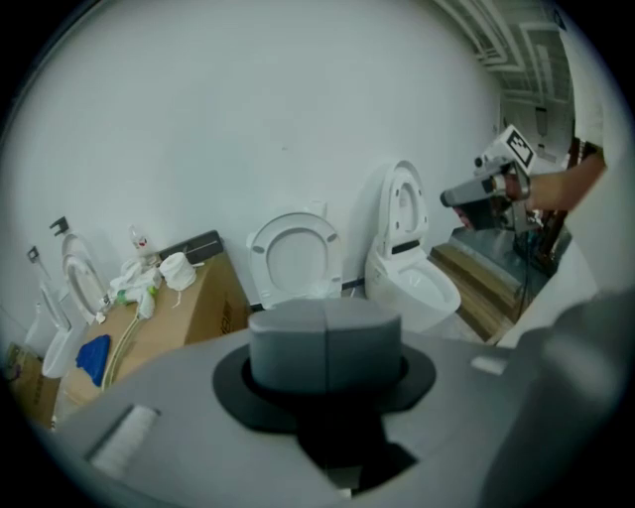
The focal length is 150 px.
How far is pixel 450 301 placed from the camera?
629mm

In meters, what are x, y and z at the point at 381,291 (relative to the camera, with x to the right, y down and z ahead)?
(0.406, 0.270, 0.891)

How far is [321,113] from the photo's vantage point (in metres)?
0.566

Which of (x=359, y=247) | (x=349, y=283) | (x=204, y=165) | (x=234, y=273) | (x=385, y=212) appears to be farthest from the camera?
(x=349, y=283)

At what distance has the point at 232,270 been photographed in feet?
2.623

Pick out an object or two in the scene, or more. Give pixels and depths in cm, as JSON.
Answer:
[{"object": "toilet", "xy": [295, 256], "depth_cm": 56.3}]

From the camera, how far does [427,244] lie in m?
1.376

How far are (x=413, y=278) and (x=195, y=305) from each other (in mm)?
1175

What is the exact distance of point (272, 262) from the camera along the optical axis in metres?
0.542

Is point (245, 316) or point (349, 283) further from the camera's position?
point (349, 283)

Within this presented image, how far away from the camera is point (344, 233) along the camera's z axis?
95.5cm

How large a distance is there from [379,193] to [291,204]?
1.834 ft

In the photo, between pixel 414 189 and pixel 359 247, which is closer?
pixel 414 189

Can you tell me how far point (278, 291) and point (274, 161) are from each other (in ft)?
1.902

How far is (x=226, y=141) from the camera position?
50.9cm

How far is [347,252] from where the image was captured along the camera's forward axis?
104.8 centimetres

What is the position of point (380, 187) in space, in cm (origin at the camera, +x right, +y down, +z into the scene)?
(39.5, -38.9, 86.2)

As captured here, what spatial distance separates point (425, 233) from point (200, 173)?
4.390 feet
